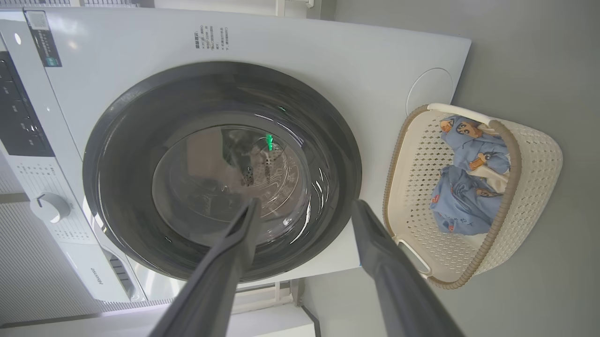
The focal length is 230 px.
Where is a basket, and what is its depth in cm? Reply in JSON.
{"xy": [455, 255], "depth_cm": 44.1}
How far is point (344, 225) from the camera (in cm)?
52.0
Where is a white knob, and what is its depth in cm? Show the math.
Position in the image: (50, 208)
Edge pixels: (41, 194), (58, 220)
Size in the image = sqrt((58 - 41)^2 + (220 - 194)^2) = 31 px
Physical size: about 5.3 cm
Distance = focal length * physical size / size in the image = 230 * 5.3 / 31 = 39.3 cm
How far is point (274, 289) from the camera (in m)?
2.056
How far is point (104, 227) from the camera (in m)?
0.387
